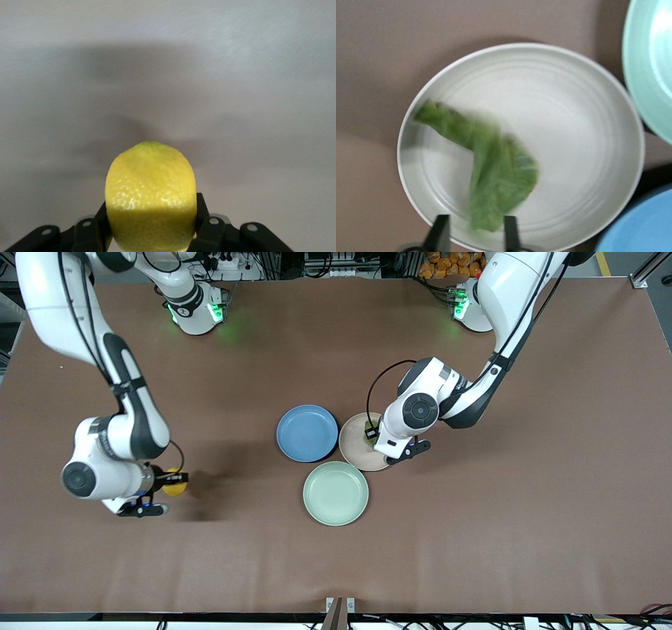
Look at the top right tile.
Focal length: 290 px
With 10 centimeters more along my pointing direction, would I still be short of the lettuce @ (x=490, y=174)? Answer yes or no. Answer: no
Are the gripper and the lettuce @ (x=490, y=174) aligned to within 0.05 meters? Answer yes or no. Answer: yes
